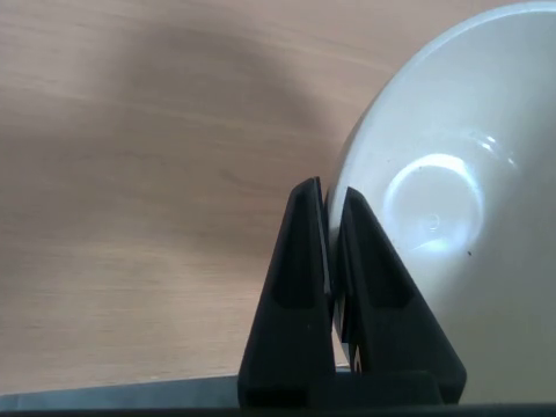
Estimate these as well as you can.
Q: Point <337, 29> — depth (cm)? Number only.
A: 30.9
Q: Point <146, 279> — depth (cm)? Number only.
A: 21.0
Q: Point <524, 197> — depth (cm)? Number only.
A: 18.8
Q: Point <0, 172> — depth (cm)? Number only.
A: 20.6
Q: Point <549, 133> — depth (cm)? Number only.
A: 17.0
